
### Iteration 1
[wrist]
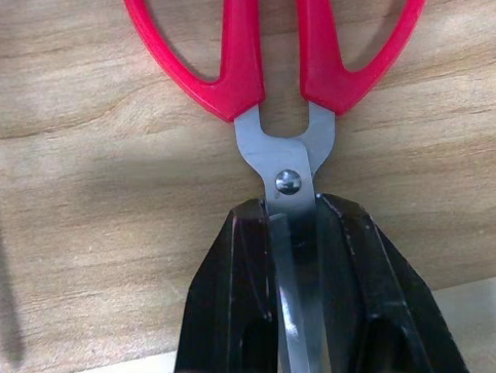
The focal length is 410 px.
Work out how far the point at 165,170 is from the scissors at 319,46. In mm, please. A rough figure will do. 51 mm
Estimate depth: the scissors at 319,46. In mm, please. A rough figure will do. Roughly 104 mm.
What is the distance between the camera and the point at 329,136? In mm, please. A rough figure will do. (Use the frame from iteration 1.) Maybe 103 mm.

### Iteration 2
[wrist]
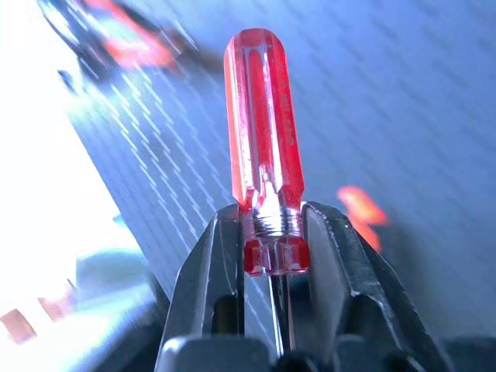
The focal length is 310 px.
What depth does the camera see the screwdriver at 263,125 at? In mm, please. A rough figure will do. The screwdriver at 263,125 sits about 105 mm away.
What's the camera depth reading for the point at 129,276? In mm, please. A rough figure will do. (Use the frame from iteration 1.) The camera is 105 mm from the point at 129,276.
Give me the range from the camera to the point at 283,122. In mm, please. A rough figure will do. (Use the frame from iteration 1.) The point at 283,122 sits about 108 mm away.
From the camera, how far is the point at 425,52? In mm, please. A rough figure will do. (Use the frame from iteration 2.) Approximately 186 mm.
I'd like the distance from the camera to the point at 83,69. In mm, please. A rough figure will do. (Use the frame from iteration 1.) Close to 110 mm.
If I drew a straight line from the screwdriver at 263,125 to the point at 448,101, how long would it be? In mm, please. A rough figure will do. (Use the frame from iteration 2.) It comes to 151 mm.
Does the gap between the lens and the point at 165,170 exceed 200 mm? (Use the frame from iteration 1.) no
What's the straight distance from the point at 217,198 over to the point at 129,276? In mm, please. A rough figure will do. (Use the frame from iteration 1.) The distance is about 30 mm.
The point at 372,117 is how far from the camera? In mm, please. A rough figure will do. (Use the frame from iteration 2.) Approximately 215 mm.
